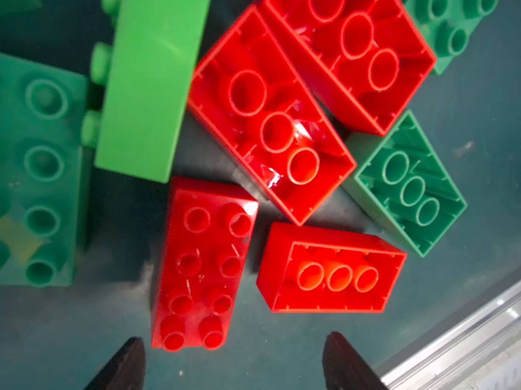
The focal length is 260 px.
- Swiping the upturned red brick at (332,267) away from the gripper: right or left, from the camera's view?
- Right.
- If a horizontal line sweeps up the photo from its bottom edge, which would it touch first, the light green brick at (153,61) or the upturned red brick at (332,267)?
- The upturned red brick.
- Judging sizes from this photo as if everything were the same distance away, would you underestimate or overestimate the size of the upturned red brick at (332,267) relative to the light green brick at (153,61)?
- Underestimate.
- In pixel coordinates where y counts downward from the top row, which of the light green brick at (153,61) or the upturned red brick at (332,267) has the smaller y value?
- The light green brick.
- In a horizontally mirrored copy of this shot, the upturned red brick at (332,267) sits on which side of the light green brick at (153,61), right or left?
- Left.
